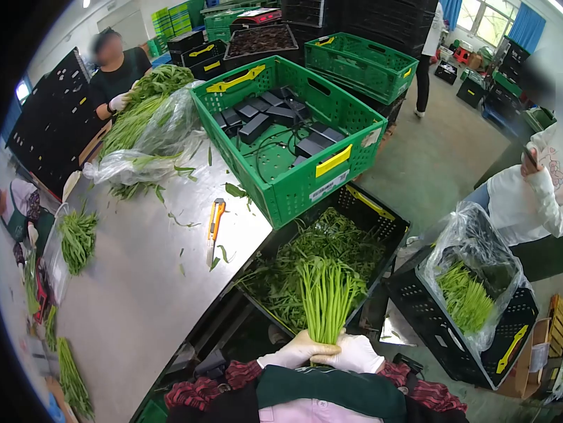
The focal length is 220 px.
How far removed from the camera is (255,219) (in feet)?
2.15

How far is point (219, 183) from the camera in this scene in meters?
0.74

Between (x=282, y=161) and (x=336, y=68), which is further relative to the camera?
(x=336, y=68)

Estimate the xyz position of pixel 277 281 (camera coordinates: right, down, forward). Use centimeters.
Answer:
(-1.9, 27.1, 81.7)

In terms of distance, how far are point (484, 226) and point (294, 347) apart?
2.500 ft

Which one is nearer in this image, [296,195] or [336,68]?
[296,195]

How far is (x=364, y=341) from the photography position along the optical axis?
346 mm

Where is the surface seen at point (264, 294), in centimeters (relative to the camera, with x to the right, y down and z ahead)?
(-7.6, 32.1, 80.4)

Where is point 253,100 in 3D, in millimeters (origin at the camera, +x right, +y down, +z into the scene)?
(-140, -492, 871)

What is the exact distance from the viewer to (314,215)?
1.04m

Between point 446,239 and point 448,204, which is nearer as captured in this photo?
point 446,239

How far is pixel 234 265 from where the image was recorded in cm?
60.1

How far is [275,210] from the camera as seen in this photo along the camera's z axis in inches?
20.76

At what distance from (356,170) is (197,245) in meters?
0.56

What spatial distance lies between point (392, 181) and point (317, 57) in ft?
3.73

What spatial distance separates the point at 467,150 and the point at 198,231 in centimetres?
258.3

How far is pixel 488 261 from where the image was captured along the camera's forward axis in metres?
0.51

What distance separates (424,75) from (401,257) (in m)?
2.22

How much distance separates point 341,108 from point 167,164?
70.0cm

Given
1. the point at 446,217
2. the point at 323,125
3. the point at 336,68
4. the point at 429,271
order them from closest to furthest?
the point at 429,271 < the point at 446,217 < the point at 323,125 < the point at 336,68

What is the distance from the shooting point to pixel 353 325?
1110 mm

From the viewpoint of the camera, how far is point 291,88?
32.54 inches

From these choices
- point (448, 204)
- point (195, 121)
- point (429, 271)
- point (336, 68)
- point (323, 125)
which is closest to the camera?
point (429, 271)
